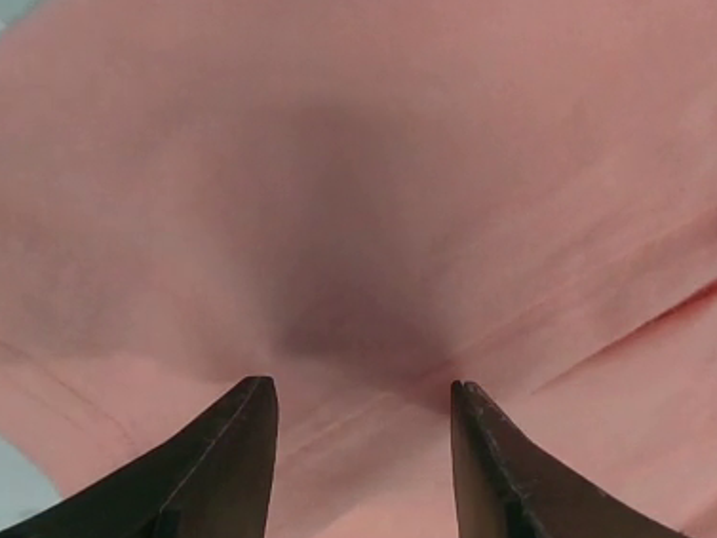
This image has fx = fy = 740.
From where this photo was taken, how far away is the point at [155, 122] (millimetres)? Somewhere near 137 millimetres.
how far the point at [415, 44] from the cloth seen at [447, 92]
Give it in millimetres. I'd say 10 millimetres.
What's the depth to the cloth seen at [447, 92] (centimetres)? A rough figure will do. It's about 13 centimetres away.
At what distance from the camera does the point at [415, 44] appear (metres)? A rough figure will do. Maybe 0.13 metres.
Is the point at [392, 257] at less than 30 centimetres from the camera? Yes
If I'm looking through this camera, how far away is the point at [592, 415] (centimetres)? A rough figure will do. Roughly 17 centimetres.
